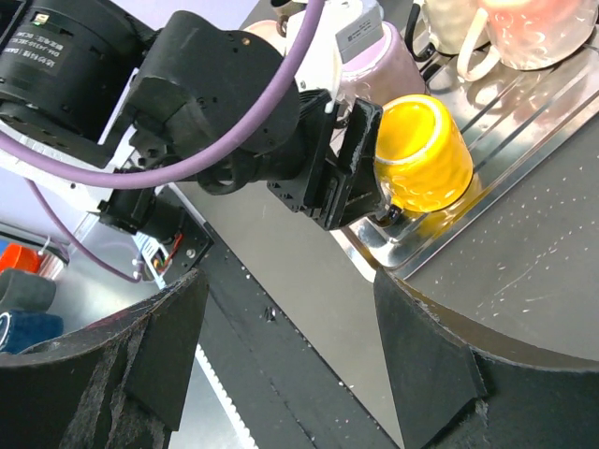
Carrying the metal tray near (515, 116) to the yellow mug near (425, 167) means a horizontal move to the left in the frame.
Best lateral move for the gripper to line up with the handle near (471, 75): right.
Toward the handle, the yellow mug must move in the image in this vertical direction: up.
